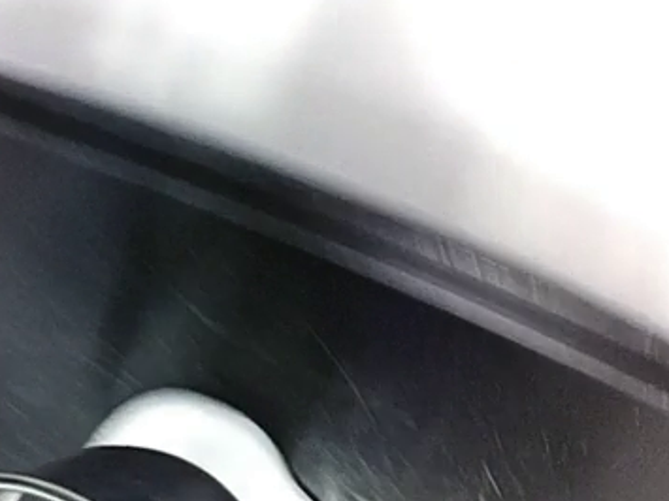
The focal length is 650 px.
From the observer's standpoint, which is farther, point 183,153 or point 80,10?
point 80,10

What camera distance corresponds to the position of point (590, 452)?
0.655 ft

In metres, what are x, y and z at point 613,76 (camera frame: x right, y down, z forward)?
(0.102, -0.064, 0.217)

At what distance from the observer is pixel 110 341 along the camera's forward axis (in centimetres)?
20.7

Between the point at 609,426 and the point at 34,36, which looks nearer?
the point at 609,426

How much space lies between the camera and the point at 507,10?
0.724 feet

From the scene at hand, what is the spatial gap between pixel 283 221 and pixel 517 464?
0.362 feet

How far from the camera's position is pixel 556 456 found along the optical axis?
0.656 ft

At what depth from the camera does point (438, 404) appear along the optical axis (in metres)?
0.20

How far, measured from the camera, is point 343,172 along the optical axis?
8.39 inches

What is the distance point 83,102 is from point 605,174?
7.27 inches

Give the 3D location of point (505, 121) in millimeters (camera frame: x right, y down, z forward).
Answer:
(59, -44, 215)

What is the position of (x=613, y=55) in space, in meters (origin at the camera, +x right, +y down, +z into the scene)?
(0.103, -0.072, 0.218)

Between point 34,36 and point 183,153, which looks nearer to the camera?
point 183,153

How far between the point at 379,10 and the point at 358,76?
2.7 cm

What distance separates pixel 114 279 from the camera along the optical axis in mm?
210

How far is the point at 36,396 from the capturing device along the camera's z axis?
0.20m

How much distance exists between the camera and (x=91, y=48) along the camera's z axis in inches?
8.75

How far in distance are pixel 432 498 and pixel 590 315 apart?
79 millimetres

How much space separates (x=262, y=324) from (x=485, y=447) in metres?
0.08

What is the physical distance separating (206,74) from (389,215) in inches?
3.17
